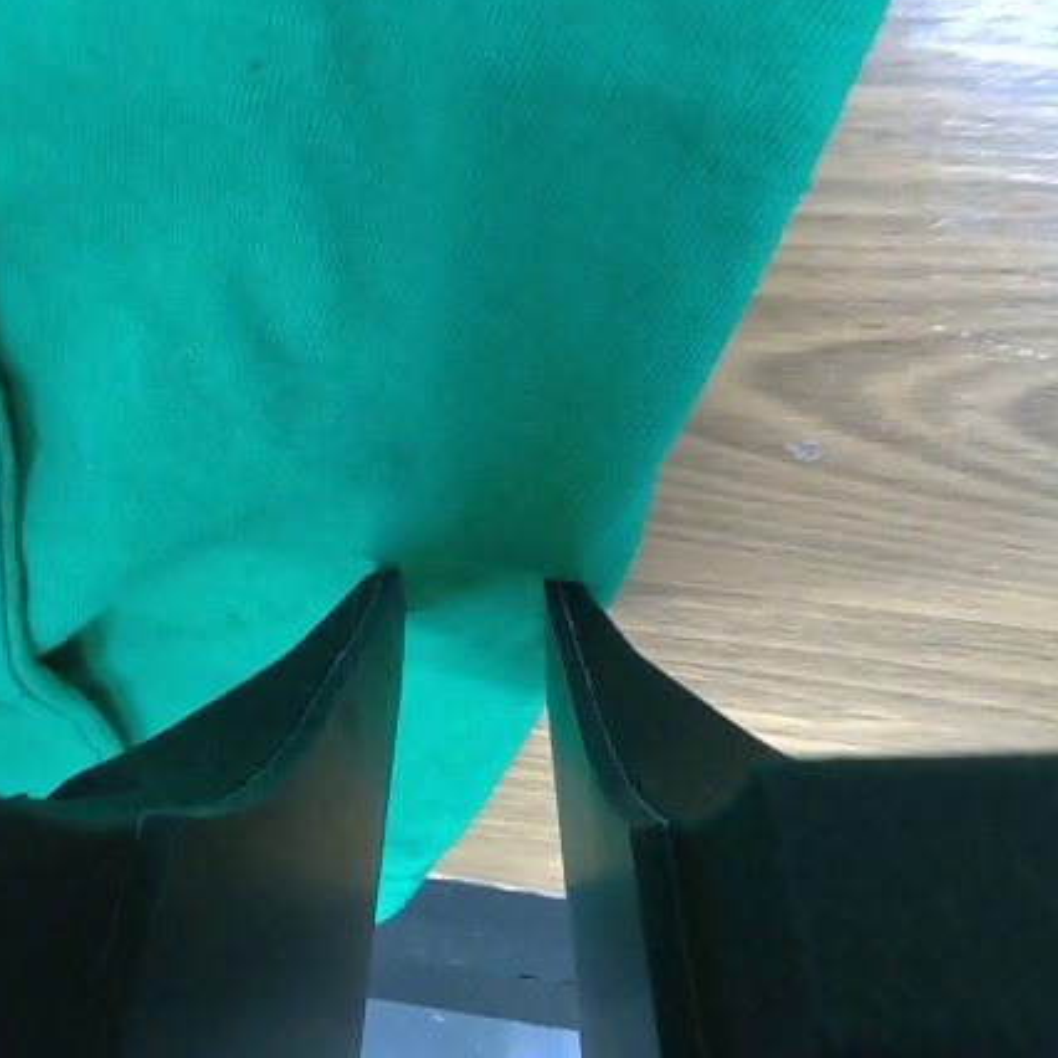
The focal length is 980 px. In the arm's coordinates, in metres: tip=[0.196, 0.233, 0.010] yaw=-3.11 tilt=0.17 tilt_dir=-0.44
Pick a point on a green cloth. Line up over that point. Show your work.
Green cloth: pixel (209, 244)
Spot straight below the gripper: (471, 593)
Offset right in the image ~ -0.028 m
Offset up in the image ~ 0.060 m
Image right, in the arm's axes = (cos(yaw), sin(yaw)) = (cos(-3.11), sin(-3.11)) = (-1.000, -0.032)
Image up, in the arm's axes = (-sin(yaw), cos(yaw)) = (0.032, -1.000)
Move = offset right * image right + offset up * image up = -0.028 * (-1.000, -0.032) + 0.060 * (0.032, -1.000) = (0.030, -0.059) m
Goal = tip + move = (0.196, 0.233) + (0.030, -0.059) = (0.226, 0.174) m
Distance to move = sqrt(0.030**2 + (-0.059)**2) = 0.066 m
Already lined up (within 0.02 m)? 0.066 >= 0.02, so no
